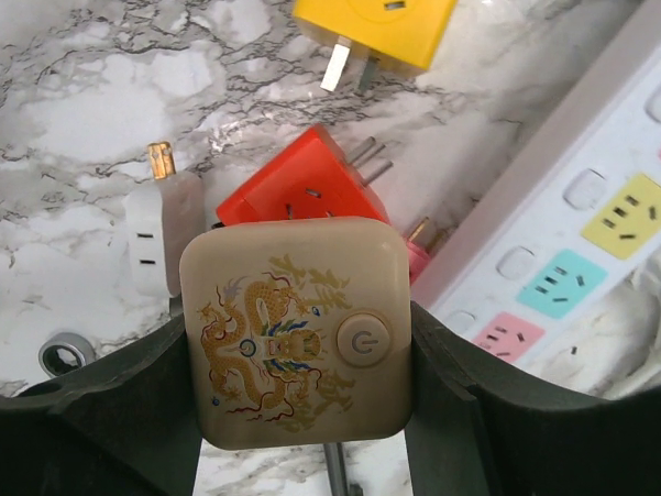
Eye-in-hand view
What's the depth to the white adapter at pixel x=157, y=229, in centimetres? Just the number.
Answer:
19.2
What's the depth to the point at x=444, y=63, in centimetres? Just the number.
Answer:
22.6
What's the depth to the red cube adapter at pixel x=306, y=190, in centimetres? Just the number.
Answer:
18.9
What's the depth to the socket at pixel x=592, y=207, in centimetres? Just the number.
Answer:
18.3
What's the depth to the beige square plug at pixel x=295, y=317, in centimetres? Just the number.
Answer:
10.3
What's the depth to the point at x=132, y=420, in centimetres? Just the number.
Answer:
8.0
